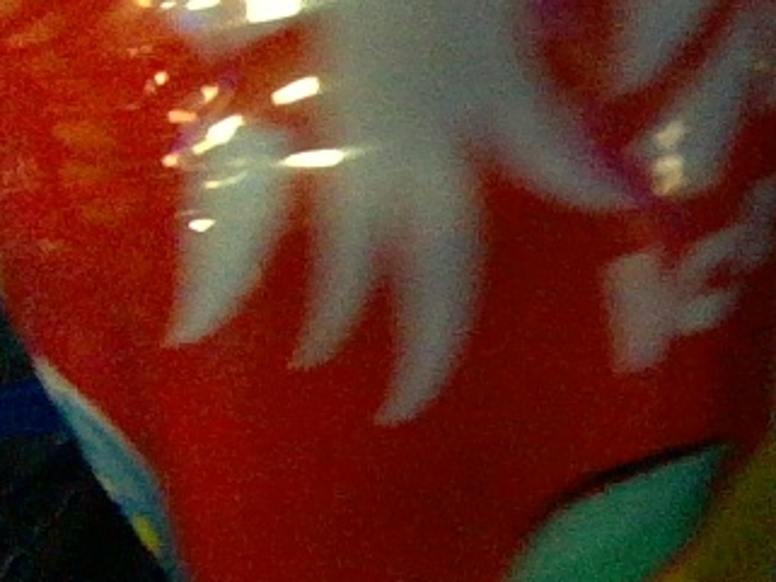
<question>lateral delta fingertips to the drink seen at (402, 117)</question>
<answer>Left by 11 mm</answer>
